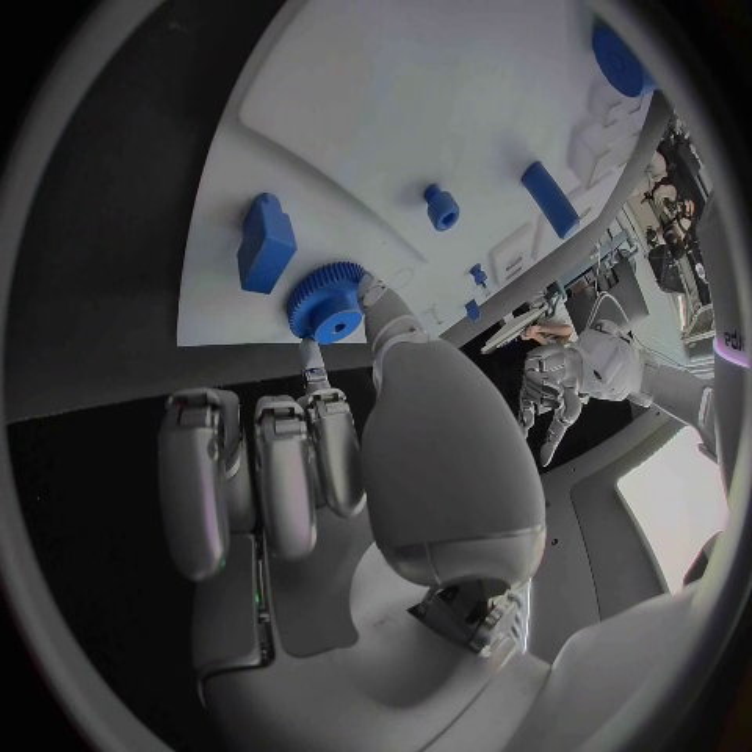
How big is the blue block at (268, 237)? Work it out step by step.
Physical span ≈ 3.0 cm
Opposite edges: (259, 291), (276, 197)
Span in pixels = √((276 − 259)² + (291 − 197)²) = 96 px
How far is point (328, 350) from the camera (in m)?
0.236
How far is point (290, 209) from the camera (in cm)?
7.4
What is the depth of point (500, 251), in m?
0.177
